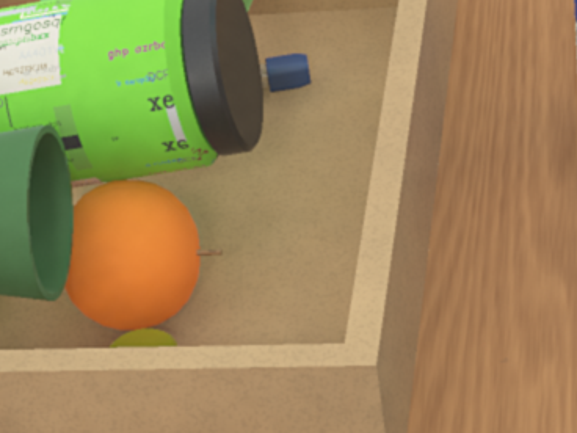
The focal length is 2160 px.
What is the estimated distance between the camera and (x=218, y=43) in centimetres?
85.8

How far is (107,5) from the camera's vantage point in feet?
2.866

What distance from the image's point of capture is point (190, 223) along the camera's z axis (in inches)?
35.17

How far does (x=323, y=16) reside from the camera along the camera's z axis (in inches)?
43.37

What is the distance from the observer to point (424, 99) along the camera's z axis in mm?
936

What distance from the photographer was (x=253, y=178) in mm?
992

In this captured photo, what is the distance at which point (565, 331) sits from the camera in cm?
87.9

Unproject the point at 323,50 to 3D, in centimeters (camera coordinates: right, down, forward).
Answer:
(1.7, -8.2, 107.4)

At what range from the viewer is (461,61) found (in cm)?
105.5

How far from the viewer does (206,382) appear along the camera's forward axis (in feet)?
2.538
